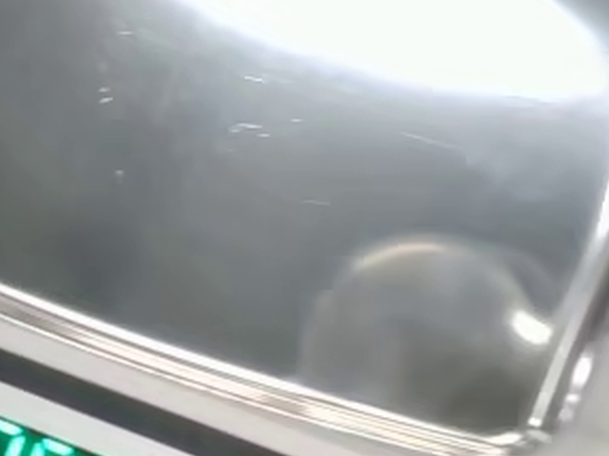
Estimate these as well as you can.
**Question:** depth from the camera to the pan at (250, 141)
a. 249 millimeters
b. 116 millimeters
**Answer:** a. 249 millimeters

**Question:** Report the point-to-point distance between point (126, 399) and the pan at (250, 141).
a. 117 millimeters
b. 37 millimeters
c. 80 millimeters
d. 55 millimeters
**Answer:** d. 55 millimeters

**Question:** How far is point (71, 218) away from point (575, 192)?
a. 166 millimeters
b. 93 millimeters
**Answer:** b. 93 millimeters

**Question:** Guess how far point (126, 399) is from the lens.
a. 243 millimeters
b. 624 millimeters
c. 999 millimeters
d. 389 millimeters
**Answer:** a. 243 millimeters

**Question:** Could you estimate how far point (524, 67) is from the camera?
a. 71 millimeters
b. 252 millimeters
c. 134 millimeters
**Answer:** b. 252 millimeters

